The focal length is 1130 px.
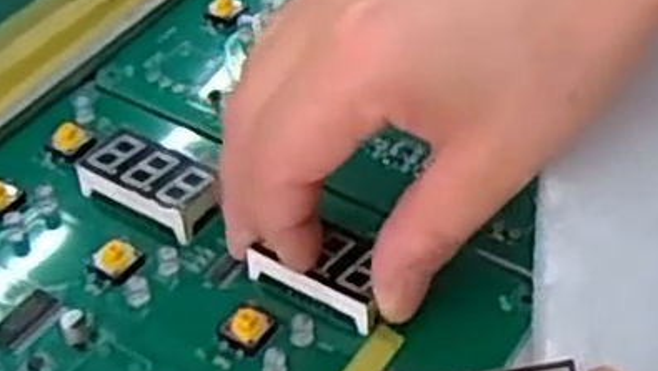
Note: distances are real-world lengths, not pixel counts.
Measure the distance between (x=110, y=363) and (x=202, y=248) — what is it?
42 millimetres

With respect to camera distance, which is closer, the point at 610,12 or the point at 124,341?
the point at 610,12

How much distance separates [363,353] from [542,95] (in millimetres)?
84

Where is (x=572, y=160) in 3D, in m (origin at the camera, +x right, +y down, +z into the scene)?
(0.061, -0.006, 0.280)

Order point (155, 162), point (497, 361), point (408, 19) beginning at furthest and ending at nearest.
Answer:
point (155, 162) → point (497, 361) → point (408, 19)

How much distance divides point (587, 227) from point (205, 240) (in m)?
0.110

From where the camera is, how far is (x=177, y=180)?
0.326 m

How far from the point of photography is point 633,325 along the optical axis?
0.261 m

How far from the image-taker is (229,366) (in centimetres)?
29.5

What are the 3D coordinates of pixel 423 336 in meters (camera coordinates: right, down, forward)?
(0.025, 0.040, 0.299)

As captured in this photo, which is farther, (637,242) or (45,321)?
(45,321)

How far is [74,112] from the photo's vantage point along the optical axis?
0.365 m

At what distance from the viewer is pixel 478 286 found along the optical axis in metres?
0.309

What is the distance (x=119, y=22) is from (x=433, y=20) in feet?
0.540

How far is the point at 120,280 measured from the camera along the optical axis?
315mm

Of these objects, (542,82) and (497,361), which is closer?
(542,82)

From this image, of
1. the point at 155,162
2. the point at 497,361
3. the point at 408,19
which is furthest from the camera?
the point at 155,162

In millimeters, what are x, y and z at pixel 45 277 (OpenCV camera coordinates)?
(-75, 24, 317)

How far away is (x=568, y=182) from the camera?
27.8 centimetres

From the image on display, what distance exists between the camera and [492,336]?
29.8cm

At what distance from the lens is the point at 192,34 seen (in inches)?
15.46

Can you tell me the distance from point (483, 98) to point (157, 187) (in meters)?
0.110

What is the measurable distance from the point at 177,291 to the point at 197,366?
0.026 m
